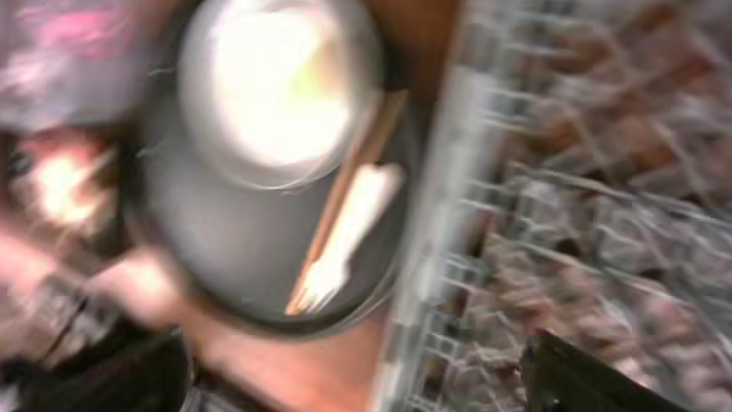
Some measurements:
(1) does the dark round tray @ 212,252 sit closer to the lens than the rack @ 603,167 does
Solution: No.
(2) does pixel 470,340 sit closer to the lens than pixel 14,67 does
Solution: Yes.
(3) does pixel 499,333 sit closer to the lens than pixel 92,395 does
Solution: No.
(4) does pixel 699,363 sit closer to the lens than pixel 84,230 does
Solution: Yes.
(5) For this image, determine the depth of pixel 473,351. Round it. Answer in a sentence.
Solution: From the viewpoint of this photo, pixel 473,351 is 33 cm away.
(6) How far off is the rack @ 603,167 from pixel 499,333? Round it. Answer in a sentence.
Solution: The vector from pixel 499,333 to the rack @ 603,167 has a length of 15 cm.
